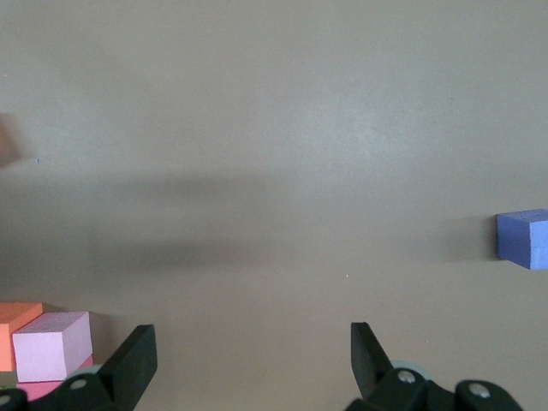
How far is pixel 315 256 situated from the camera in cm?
44.6

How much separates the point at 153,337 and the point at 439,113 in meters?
0.420

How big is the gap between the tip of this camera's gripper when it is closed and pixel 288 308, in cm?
30.4

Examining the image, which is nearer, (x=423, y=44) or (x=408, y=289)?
(x=423, y=44)

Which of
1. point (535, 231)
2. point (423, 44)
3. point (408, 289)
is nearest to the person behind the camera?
point (535, 231)

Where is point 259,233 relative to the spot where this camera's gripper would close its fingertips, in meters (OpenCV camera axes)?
(-0.011, -0.025, 0.277)

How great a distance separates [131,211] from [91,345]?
20.1cm

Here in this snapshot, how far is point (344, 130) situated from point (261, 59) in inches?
5.38

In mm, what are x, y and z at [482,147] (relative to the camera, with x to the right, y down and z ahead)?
(270, -77, 429)

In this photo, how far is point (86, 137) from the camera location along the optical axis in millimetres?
421

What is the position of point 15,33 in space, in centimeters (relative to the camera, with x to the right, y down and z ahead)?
(-31.8, -21.2, 40.3)

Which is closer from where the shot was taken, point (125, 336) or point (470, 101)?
point (470, 101)

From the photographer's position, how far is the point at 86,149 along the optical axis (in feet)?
1.386

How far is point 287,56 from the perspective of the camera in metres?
0.410

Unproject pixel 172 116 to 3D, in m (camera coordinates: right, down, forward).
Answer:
(-0.131, -0.115, 0.418)

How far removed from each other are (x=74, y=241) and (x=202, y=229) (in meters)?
0.172

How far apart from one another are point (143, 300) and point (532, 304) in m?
0.541

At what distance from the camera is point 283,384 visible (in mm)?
472

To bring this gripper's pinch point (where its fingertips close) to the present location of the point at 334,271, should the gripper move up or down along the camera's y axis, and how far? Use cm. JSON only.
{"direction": "down", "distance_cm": 2.8}

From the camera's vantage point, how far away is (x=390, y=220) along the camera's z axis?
44.0 cm

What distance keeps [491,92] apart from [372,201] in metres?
0.205

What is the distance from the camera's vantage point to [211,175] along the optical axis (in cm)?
42.9

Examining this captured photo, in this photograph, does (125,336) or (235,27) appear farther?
(125,336)

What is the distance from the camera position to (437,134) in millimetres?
426

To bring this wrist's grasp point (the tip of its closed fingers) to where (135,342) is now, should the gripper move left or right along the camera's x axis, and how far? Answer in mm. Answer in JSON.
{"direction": "left", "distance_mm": 44}

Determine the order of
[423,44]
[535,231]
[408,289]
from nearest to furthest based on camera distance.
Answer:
[535,231] < [423,44] < [408,289]

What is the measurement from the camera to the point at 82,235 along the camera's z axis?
1.436 feet
